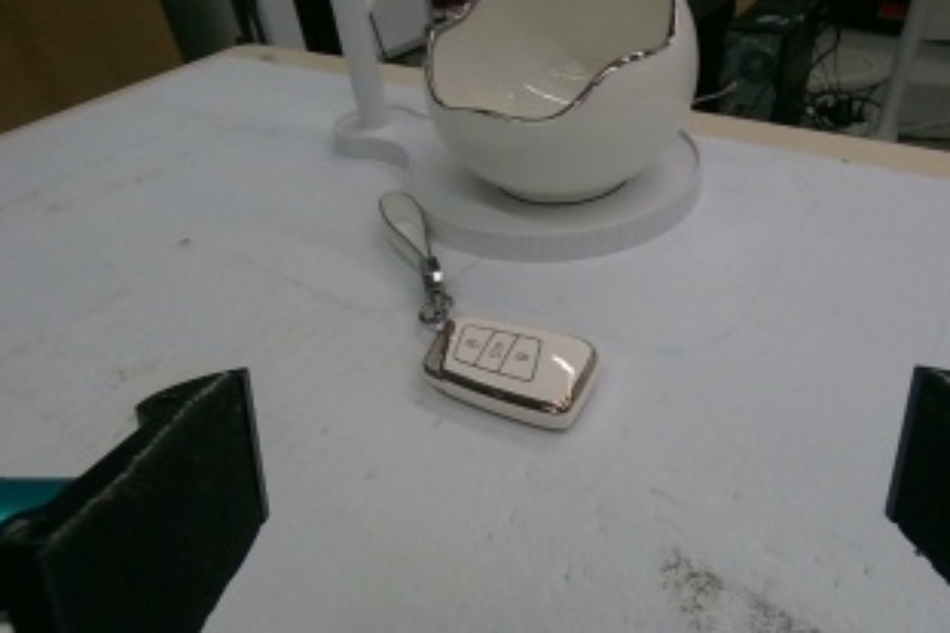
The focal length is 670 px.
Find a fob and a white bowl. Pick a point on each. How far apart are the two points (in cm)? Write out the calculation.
Fob: pixel (520, 371), depth ≈ 24.4 cm
White bowl: pixel (560, 77), depth ≈ 37.3 cm
Difference in the image plane ≈ 16.7 cm
Depth difference = 37.3 - 24.4 = 12.9 cm
Straight-line distance = √(difference in the image plane² + depth difference²) = √(16.7² + 12.9²) = 21.1 cm
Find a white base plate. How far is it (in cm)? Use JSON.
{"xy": [484, 221], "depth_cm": 33.5}
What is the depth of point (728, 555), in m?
0.198
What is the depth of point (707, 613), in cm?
18.5
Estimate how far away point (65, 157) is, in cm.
49.8
